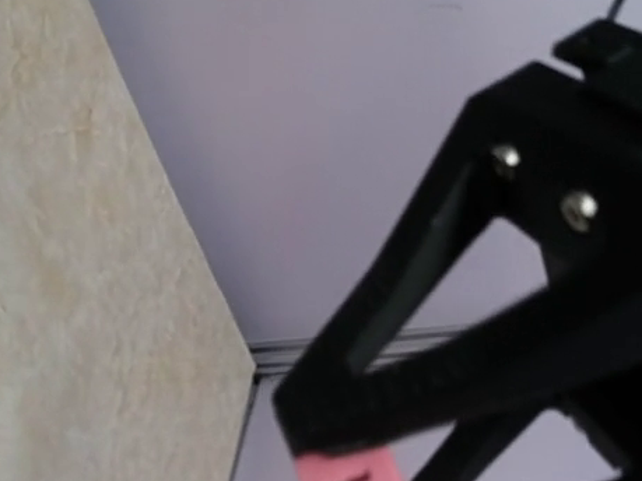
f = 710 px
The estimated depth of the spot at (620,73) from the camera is 12.6cm.
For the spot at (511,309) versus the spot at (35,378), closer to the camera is the spot at (511,309).
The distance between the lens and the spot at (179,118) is 70.6cm.
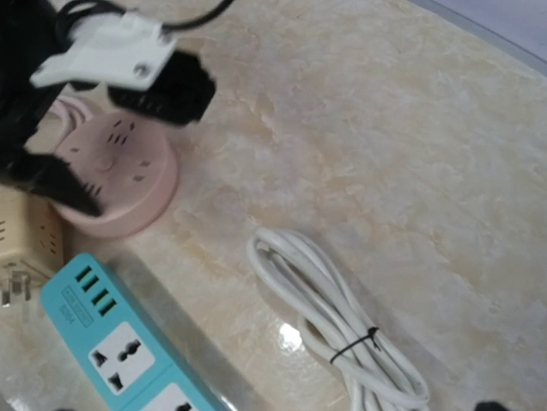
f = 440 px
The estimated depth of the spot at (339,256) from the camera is 29.9cm.
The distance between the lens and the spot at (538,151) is 32.2cm.
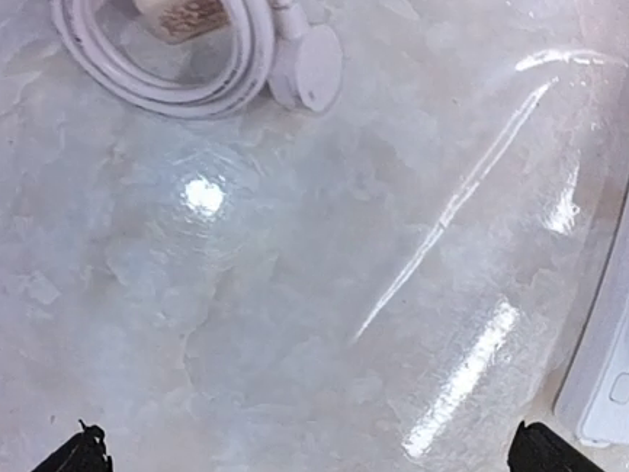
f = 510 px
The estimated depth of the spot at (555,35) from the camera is 23.3cm.
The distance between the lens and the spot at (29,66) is 21.4cm.
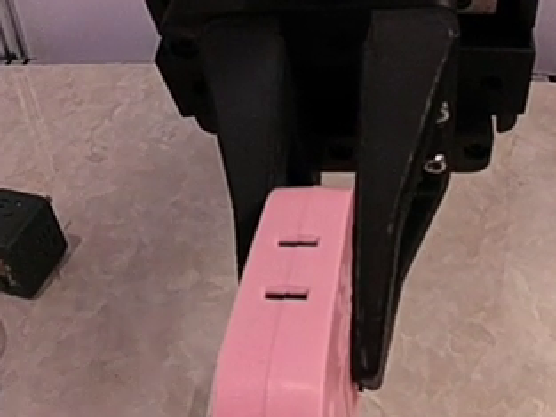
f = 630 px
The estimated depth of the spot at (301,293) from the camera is 10.0cm.
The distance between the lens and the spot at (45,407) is 38.1cm.
